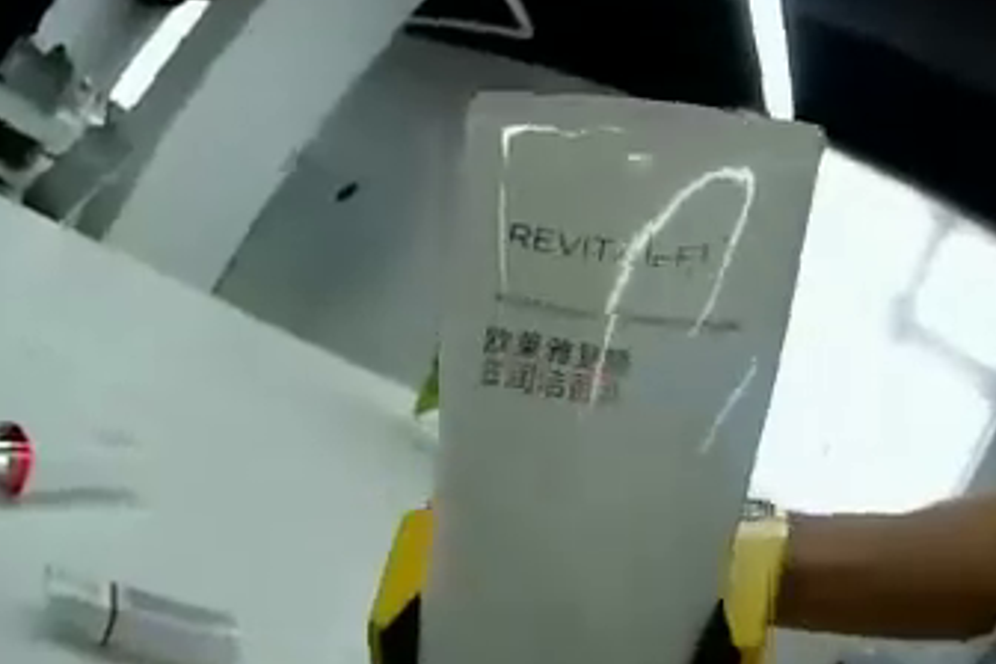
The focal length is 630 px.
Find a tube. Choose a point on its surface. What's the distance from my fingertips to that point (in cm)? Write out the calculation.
Where the fingertips would meet: at (532, 651), depth ~ 12.4 cm
Tube: at (629, 232), depth ~ 8.4 cm
Ahead = object depth - fingertip depth = 8.4 - 12.4 = -4.0 cm
Right of the fingertips ~ 1.4 cm
Down from the fingertips ~ -7.5 cm
Straight-line distance = sqrt(ahead**2 + right**2 + down**2) = sqrt((-4.0)**2 + 1.4**2 + (-7.5)**2) = 8.6 cm
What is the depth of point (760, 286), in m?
0.08
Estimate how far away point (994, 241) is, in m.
2.29
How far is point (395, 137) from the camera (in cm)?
340.1
